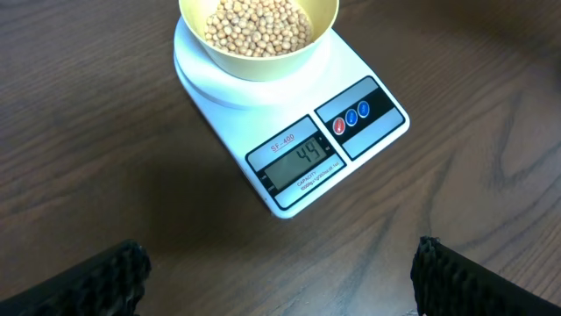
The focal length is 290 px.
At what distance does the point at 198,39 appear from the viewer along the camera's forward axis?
0.192 m

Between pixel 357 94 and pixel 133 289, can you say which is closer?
pixel 133 289

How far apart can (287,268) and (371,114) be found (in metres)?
0.150

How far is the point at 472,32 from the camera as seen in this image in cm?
31.7

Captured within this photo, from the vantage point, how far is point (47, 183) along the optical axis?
0.781 ft

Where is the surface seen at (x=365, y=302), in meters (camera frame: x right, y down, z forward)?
(0.065, 0.112, 0.219)

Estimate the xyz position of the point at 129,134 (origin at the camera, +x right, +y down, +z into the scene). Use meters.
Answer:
(-0.139, -0.021, 0.257)

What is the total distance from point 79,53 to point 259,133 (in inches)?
8.25

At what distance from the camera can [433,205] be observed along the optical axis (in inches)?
9.75

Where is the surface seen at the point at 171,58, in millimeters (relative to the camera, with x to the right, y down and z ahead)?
(-112, -101, 287)

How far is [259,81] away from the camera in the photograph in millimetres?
235

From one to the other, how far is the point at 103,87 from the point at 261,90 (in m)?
0.159

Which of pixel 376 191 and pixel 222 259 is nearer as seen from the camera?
pixel 222 259

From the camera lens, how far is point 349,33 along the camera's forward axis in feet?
1.011

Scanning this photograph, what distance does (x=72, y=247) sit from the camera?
22.2cm

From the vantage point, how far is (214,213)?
236 millimetres

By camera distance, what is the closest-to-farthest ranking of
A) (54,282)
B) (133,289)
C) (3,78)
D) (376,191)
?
(54,282) < (133,289) < (376,191) < (3,78)

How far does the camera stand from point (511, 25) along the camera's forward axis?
32.4 cm

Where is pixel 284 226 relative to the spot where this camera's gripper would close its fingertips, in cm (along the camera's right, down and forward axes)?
(0.3, 2.2, 14.0)

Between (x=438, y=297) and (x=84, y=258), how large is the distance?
0.245 meters

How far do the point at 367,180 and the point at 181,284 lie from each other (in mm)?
175

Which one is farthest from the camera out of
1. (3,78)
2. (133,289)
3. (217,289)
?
(3,78)

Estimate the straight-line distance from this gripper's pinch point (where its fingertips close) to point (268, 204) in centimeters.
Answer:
13.0

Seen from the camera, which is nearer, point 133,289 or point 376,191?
point 133,289

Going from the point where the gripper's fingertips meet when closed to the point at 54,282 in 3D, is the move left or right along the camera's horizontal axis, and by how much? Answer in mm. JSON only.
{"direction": "left", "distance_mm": 50}

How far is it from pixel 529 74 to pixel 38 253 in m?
0.490

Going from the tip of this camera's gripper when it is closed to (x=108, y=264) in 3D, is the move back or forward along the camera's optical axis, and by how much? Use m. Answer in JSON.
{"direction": "back", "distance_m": 0.018}
